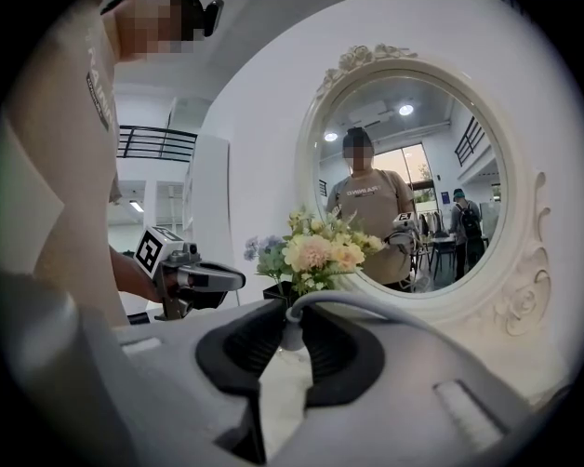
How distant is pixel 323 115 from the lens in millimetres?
334

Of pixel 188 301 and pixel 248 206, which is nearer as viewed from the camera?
pixel 188 301

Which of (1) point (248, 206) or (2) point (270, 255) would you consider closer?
(2) point (270, 255)

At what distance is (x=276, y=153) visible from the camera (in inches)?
20.80

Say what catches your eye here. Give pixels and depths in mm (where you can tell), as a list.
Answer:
- grey cord [386,309]
- white plug [290,334]: 101 mm

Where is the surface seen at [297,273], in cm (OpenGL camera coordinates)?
(1.0, -7.9, -27.6)

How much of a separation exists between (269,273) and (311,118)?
1.576 ft

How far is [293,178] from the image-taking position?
46.9 cm

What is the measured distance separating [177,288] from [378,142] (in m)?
0.553

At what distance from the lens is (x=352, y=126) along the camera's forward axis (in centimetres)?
32.9

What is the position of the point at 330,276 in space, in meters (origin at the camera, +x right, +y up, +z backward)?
(0.072, -0.081, -0.251)

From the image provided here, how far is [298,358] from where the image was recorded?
0.286m

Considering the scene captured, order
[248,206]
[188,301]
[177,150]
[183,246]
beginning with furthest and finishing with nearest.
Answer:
[177,150], [248,206], [183,246], [188,301]

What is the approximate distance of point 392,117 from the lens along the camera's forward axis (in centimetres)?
26.0

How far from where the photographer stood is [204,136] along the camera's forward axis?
2.738 feet

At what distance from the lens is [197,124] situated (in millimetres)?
2368

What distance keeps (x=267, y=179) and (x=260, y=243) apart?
300 millimetres

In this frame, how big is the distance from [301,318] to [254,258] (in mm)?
412
